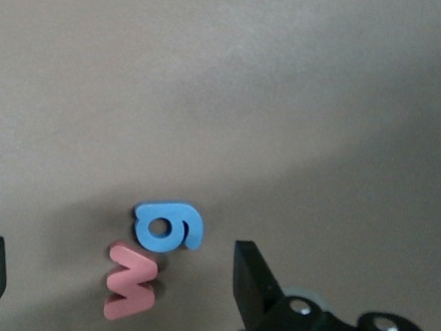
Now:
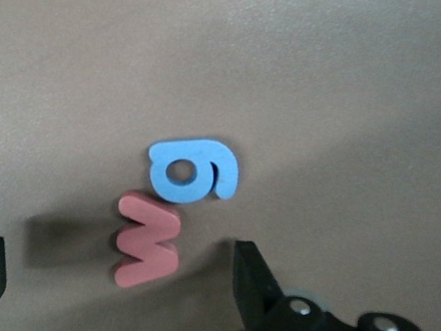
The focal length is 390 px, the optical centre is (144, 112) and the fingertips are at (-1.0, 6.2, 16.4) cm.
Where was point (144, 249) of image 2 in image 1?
[128, 288]
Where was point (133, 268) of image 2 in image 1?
[119, 303]
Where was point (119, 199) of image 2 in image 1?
[110, 247]
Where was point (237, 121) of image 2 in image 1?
[203, 186]
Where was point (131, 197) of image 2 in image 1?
[120, 245]
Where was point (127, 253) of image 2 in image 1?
[114, 291]
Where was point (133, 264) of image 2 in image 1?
[119, 300]
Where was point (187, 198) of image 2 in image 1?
[164, 248]
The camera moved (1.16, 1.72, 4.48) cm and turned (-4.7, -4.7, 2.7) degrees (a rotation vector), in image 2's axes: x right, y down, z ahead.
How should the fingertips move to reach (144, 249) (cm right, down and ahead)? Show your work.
In image 1: (128, 288)
Lens distortion: small
Without the rotation = (128, 288) rotated by (4.7, 4.7, -2.7) degrees = (167, 251)
Parallax in x = 167 - 144 = 23 px
Pixels from centre = 167 - 144 = 23 px
Depth = (focal length * move right - pixels from centre * move ahead) / parallax = (390 * 1.16 - 23 * 4.48) / 23 = (452.4 - 103.04) / 23 = 349.36 / 23 = 15.2 cm
Right of the camera = (x - centre x) * depth / focal length = (144 - 144) * 15.2 / 390 = 0.0 cm
Down from the camera = (y - centre y) * depth / focal length = (249 - 112) * 15.2 / 390 = 5.3 cm
From the fingertips = (right, down, depth) - fingertips = (0.0, 5.3, 15.2) - (-1.0, 6.2, 16.4) = (1.0, -0.9, -1.2) cm
Between the fingers? yes
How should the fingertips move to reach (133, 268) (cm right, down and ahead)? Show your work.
In image 1: (119, 303)
Lens distortion: small
Without the rotation = (119, 303) rotated by (4.7, 4.7, -2.7) degrees = (159, 265)
Parallax in x = 159 - 133 = 26 px
Pixels from centre = 159 - 144 = 15 px
Depth = (focal length * move right - pixels from centre * move ahead) / parallax = (390 * 1.16 - 15 * 4.48) / 26 = (452.4 - 67.2) / 26 = 385.2 / 26 = 14.8 cm
Right of the camera = (x - centre x) * depth / focal length = (133 - 144) * 14.8 / 390 = -0.4 cm
Down from the camera = (y - centre y) * depth / focal length = (268 - 112) * 14.8 / 390 = 5.9 cm
From the fingertips = (right, down, depth) - fingertips = (-0.4, 5.9, 14.8) - (-1.0, 6.2, 16.4) = (0.6, -0.3, -1.6) cm
Between the fingers? yes
